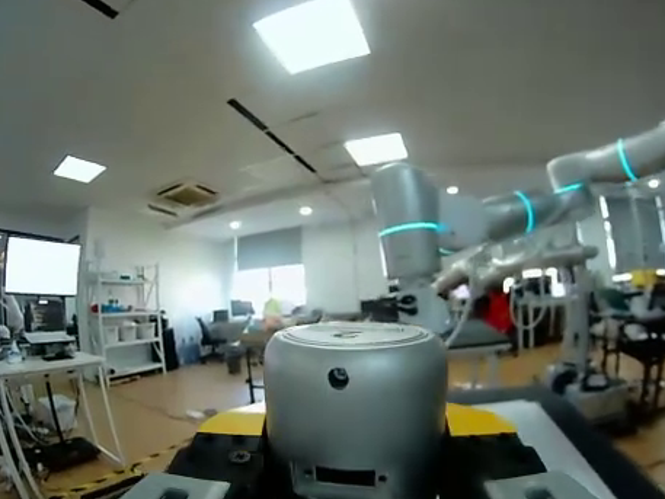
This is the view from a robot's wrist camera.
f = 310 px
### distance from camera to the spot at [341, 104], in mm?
About 2469 millimeters.

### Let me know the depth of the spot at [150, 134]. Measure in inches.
About 96.5 inches.

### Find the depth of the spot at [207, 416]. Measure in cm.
About 243.9 centimeters.

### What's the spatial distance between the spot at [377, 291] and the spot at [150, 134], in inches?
About 163.3 inches.

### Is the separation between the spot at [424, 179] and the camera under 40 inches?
Yes.

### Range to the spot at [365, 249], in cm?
About 531.2 centimeters.

